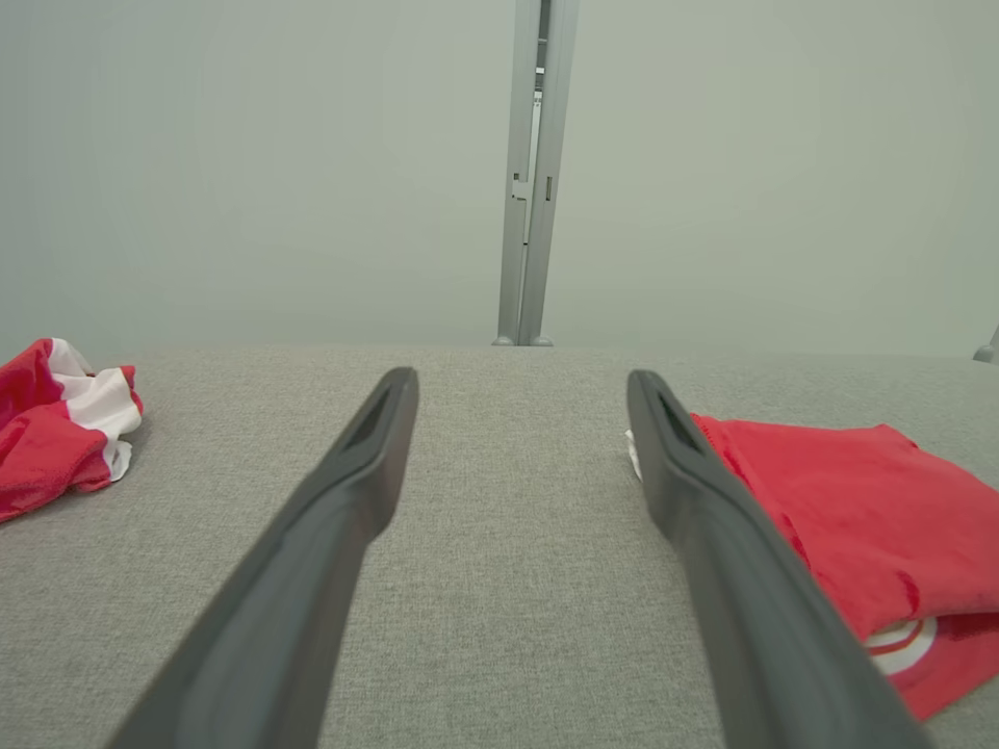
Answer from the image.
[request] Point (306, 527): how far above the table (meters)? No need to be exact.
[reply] 0.17 m.
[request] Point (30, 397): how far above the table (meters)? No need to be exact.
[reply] 0.04 m.
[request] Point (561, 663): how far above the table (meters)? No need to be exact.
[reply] 0.00 m.
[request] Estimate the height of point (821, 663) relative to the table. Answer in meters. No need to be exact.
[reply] 0.17 m.
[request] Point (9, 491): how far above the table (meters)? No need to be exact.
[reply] 0.02 m.
